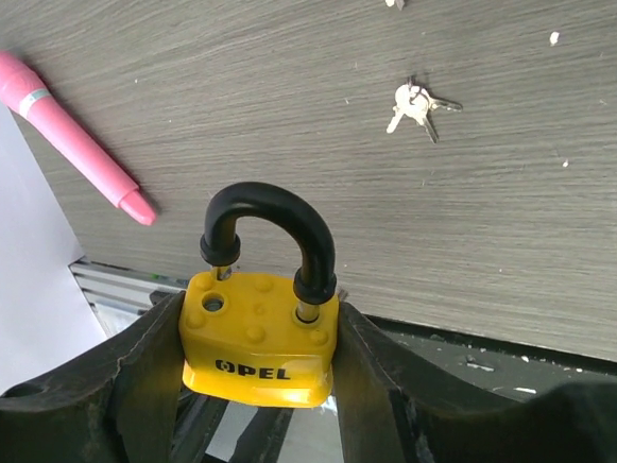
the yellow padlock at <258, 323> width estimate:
43 mm.
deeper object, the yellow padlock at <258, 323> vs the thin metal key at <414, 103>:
The thin metal key.
